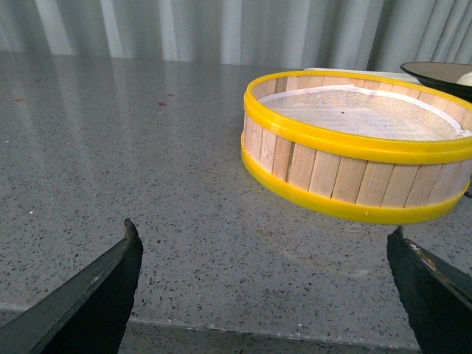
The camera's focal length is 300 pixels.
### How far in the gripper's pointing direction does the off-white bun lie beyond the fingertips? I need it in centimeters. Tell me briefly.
Approx. 32.3 centimetres.

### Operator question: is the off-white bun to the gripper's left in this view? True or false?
False

